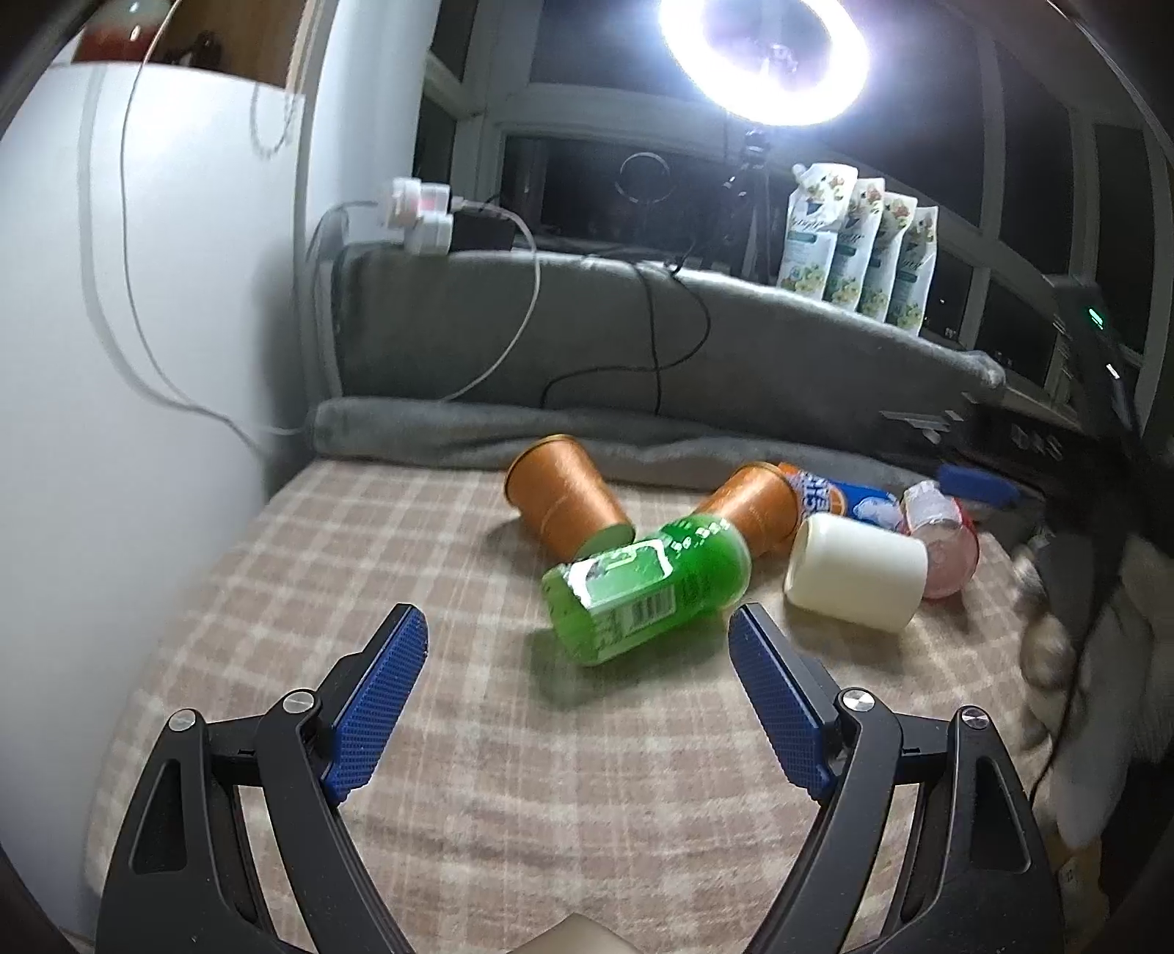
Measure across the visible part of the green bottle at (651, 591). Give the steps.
Real size ~ 5.3 cm
Opposite edges: (633, 543), (666, 629)
Size in pixels = sqrt((666 - 633)**2 + (629 - 543)**2) = 92 px
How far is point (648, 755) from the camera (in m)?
0.197
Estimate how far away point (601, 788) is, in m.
0.180
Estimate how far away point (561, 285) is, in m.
0.383
